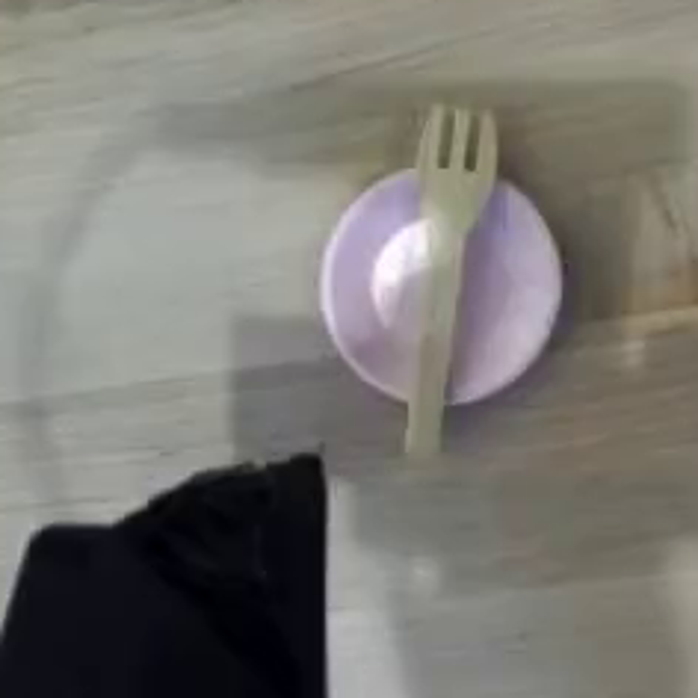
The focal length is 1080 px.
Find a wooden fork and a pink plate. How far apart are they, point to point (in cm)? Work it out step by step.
Wooden fork: at (459, 152), depth ≈ 34.4 cm
Pink plate: at (374, 255), depth ≈ 36.2 cm
Difference in the image plane ≈ 4.1 cm
Depth difference = 36.2 - 34.4 = 1.8 cm
Distance = sqrt(difference in the image plane^2 + depth difference^2) = sqrt(4.1^2 + 1.8^2) = 4.5 cm
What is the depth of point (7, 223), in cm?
37.5
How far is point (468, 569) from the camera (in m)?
0.383
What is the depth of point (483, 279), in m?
0.361
